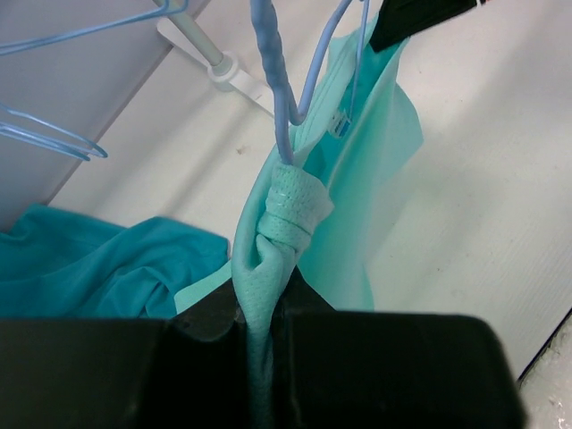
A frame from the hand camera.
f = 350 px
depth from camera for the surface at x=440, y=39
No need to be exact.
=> Around 48cm.
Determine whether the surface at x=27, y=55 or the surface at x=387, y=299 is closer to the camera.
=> It's the surface at x=387, y=299.
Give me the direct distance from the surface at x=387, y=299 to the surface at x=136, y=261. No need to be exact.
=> They're about 36cm apart.
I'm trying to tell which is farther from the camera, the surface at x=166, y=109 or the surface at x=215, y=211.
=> That's the surface at x=166, y=109.
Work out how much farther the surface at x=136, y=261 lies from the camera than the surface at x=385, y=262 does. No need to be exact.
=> Just about 9cm.
